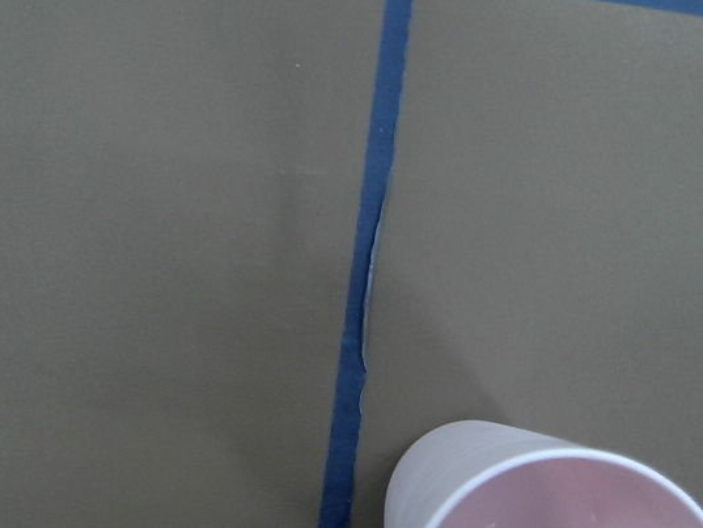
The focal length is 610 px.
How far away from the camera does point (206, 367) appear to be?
0.205 meters

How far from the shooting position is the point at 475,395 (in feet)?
0.688

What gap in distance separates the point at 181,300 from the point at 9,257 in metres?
0.059

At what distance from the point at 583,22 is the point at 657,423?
0.145 metres

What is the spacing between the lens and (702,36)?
8.70 inches

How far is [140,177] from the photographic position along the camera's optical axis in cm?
20.8

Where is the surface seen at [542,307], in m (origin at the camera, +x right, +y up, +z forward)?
(0.066, -0.015, 0.213)

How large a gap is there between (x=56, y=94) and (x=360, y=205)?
111mm

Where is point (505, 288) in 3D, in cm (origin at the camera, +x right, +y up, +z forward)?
(5.4, -0.9, 21.2)

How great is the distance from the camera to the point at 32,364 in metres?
0.203

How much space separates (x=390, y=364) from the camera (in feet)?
0.685

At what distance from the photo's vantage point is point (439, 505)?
162mm

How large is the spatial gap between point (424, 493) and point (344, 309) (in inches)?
2.55

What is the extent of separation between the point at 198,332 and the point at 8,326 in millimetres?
63

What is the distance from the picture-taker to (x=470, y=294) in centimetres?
21.2

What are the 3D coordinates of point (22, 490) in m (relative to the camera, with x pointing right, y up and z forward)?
(-0.108, -0.074, 0.200)

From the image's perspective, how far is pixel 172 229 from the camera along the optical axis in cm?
20.7

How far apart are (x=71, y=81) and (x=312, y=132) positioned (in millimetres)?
85
